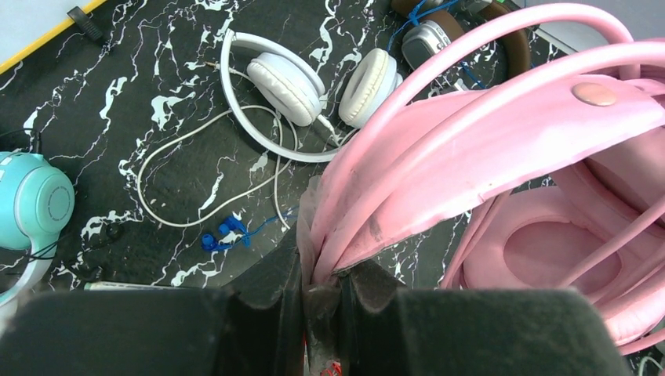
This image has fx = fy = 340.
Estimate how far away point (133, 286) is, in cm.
36.9
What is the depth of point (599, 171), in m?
0.13
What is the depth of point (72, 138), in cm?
36.2
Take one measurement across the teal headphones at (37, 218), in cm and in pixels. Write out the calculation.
Physical size ≈ 12.6 cm
Endpoints: (37, 153), (37, 282)
Size in pixels = 282 - 153 = 129 px
